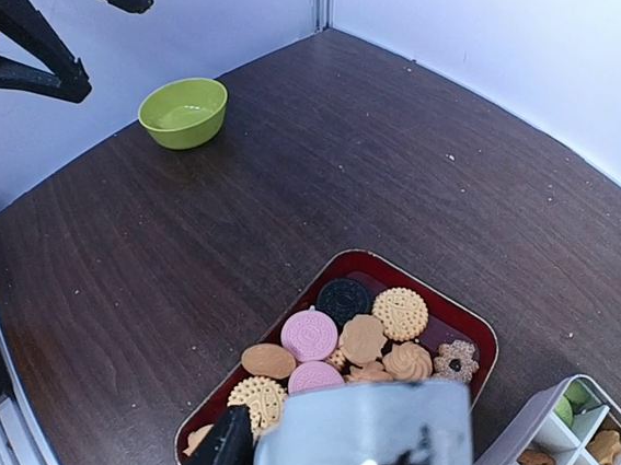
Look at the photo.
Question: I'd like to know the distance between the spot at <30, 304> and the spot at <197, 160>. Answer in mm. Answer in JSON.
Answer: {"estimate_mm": 257}

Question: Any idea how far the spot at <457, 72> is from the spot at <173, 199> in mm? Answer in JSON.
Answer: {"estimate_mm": 494}

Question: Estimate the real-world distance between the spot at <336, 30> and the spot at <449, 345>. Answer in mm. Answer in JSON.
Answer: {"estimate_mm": 608}

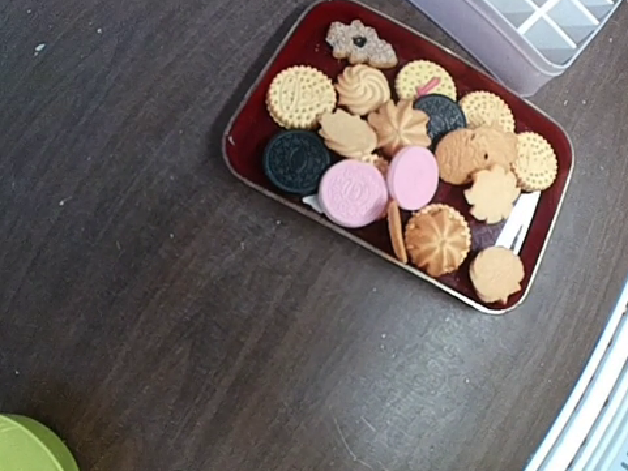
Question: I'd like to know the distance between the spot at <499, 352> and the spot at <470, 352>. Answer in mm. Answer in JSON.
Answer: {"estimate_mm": 25}

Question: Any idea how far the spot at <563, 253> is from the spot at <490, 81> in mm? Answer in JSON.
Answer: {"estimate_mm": 150}

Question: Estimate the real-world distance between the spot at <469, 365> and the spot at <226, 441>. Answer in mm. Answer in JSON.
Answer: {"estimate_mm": 183}

